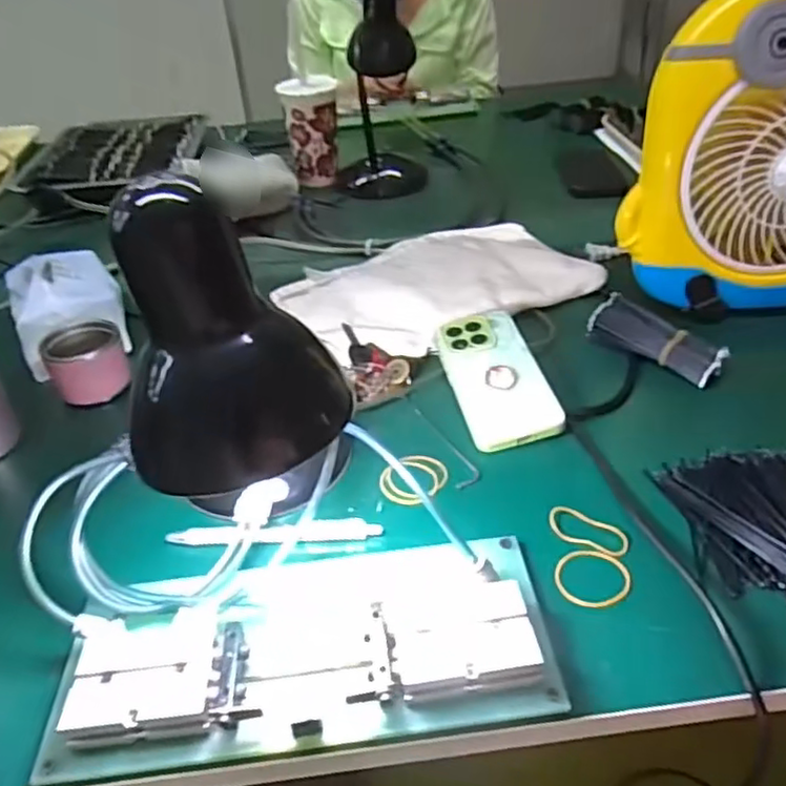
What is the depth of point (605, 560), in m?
0.426
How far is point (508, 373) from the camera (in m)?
0.575
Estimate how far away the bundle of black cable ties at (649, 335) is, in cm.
60.9
